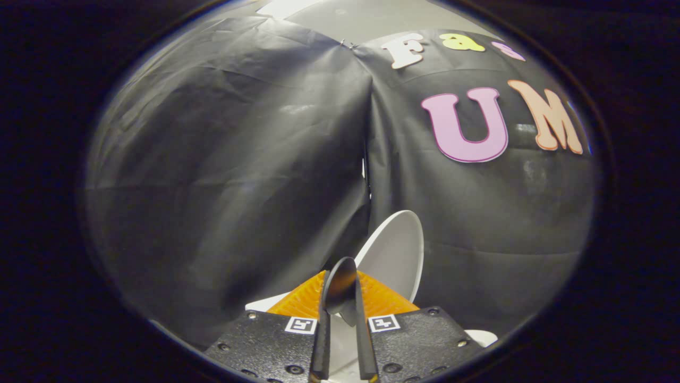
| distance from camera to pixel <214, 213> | 263 millimetres |
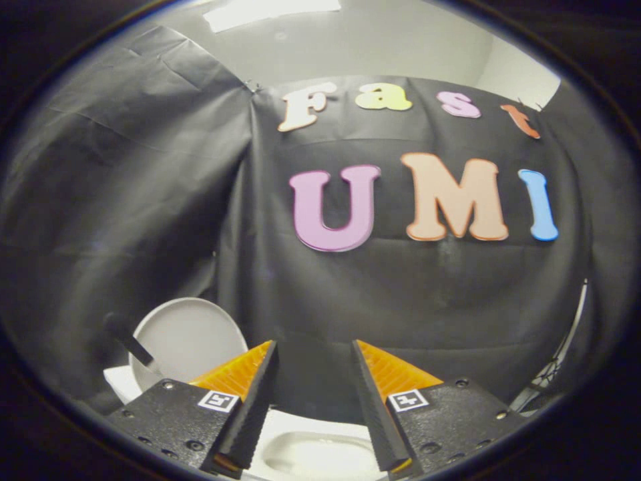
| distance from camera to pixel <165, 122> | 480 millimetres |
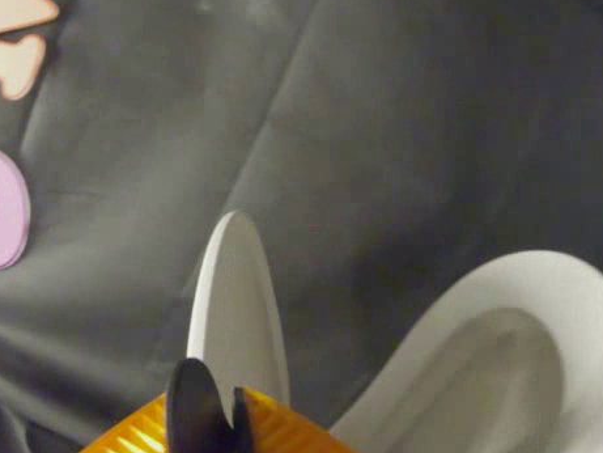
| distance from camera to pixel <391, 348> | 577 millimetres |
